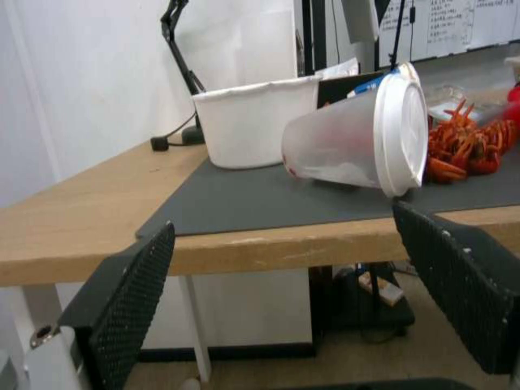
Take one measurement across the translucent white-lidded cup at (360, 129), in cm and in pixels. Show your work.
Physical span ≈ 13.6 cm
Edge pixels: (299, 118), (427, 141)
Span in pixels = √((427 − 299)² + (141 − 118)²) = 130 px
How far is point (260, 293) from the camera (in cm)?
104.3
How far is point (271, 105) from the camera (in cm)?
36.7
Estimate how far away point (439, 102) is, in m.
0.428
